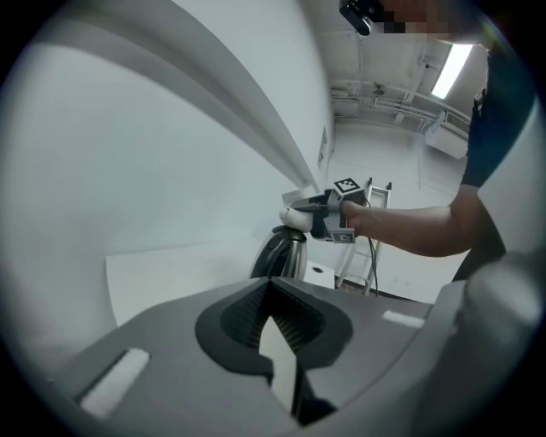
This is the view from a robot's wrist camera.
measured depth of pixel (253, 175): 74.0 centimeters
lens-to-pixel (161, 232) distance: 37.7 centimeters
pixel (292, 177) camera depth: 126.7 centimeters
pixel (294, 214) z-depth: 32.2 centimeters
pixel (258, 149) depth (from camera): 70.6 centimeters
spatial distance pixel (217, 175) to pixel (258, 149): 32.3 centimeters
